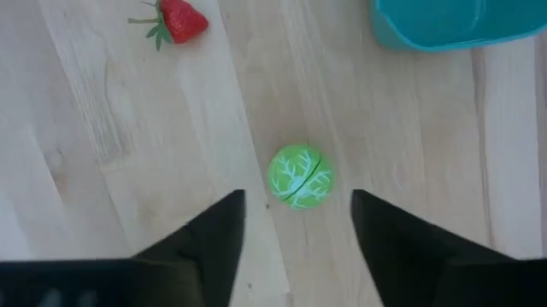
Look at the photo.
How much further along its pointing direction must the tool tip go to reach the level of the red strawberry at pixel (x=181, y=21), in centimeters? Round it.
The red strawberry at pixel (x=181, y=21): 12 cm.

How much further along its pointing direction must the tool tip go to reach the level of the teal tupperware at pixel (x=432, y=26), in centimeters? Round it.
The teal tupperware at pixel (x=432, y=26): 14 cm.

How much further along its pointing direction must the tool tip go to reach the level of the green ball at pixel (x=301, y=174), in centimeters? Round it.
The green ball at pixel (x=301, y=174): 9 cm.

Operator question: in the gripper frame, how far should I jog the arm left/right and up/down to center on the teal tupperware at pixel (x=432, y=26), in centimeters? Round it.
The gripper should go 11 cm to the right and 8 cm up.

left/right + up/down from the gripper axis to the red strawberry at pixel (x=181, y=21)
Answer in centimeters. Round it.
To center the red strawberry at pixel (x=181, y=21) on the tool axis, the gripper moves 8 cm to the left and 8 cm up.

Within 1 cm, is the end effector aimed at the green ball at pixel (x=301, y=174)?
No

